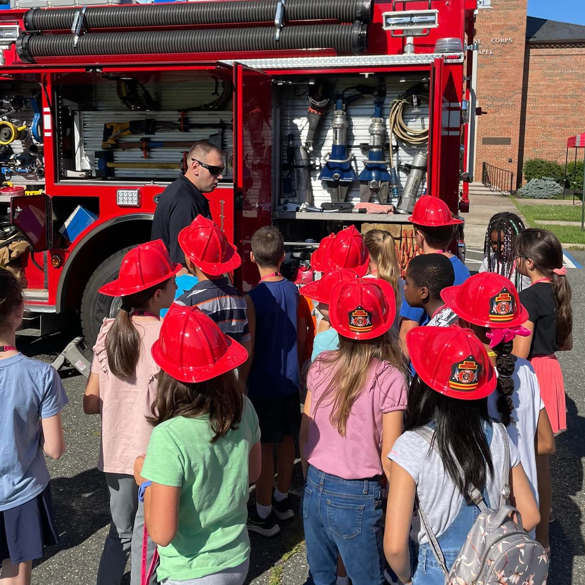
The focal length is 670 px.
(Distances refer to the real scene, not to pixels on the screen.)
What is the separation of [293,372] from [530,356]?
115 cm

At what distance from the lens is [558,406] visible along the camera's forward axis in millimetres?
3335

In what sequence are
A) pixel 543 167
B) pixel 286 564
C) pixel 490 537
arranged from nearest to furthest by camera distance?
pixel 490 537 → pixel 286 564 → pixel 543 167

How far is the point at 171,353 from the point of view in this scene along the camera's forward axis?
192cm

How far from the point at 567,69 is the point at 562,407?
28037mm

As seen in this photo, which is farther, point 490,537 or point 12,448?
point 12,448

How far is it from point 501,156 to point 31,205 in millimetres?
25357

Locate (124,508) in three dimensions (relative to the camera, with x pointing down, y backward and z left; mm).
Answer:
(837, -2609, 648)

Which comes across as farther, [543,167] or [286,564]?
[543,167]

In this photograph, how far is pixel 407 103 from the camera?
18.6 feet

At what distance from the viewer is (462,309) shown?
2352 millimetres

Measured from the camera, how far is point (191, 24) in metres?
5.80

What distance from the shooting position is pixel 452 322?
112 inches

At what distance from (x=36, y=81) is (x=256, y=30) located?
2.00 meters

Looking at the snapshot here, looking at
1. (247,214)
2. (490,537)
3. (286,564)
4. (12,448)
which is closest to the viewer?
(490,537)

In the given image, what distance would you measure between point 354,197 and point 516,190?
23.8 metres

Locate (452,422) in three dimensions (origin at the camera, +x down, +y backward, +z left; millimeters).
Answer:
(359, -1874, -442)

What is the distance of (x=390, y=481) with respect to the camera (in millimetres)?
1907

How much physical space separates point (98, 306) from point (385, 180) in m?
2.64

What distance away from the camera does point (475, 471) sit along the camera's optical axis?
186 centimetres

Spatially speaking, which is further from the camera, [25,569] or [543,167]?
[543,167]

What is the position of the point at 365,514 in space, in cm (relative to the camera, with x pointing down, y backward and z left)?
(74, -226, -24)

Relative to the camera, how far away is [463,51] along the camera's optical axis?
17.9 ft
